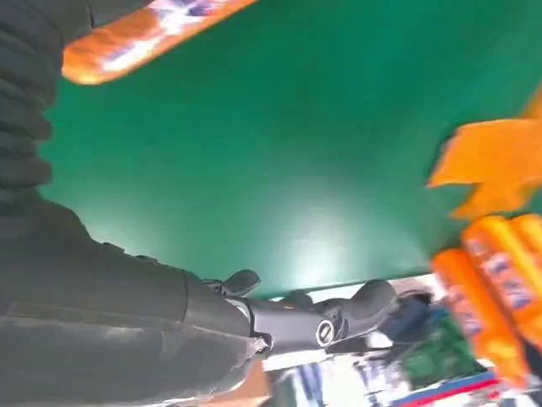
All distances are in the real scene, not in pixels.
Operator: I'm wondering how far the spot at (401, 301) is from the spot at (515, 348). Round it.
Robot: ~0.35 m
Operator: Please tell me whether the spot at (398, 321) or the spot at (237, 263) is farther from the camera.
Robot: the spot at (398, 321)
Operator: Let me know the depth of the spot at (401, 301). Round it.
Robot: ~0.97 m
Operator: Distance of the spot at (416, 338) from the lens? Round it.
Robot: ~0.95 m
